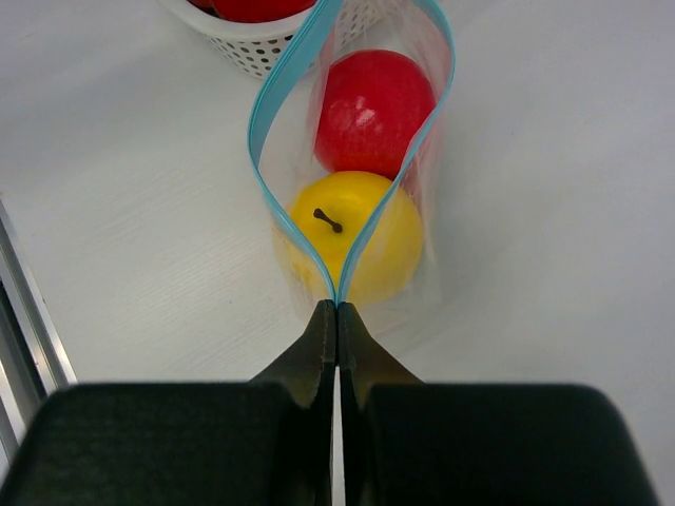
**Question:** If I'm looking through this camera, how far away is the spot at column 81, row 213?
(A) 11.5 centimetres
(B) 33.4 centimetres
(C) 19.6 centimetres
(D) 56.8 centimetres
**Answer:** (B) 33.4 centimetres

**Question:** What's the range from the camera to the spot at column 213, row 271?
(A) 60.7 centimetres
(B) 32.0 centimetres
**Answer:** (B) 32.0 centimetres

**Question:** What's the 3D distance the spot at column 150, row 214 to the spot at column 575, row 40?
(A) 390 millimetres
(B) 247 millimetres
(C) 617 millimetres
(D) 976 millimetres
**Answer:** (A) 390 millimetres

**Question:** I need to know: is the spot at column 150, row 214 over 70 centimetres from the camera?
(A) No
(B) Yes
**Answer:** (A) No

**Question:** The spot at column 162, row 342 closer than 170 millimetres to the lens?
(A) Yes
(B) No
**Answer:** (B) No

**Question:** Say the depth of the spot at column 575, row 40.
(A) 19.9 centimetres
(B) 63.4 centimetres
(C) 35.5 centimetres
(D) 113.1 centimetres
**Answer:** (C) 35.5 centimetres

